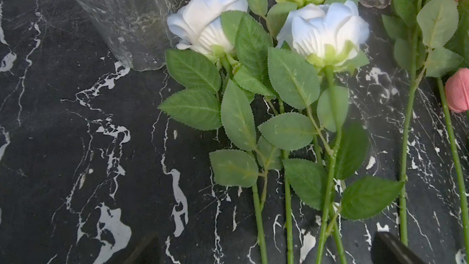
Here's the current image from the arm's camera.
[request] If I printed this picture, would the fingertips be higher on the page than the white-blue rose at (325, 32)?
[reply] no
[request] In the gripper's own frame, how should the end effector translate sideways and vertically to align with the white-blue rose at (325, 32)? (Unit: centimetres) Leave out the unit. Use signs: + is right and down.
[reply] (5.0, -6.1)
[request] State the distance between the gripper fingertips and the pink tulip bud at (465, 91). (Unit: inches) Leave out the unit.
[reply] 10.6
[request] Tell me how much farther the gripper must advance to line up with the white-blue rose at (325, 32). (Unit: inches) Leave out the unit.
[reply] 5.7
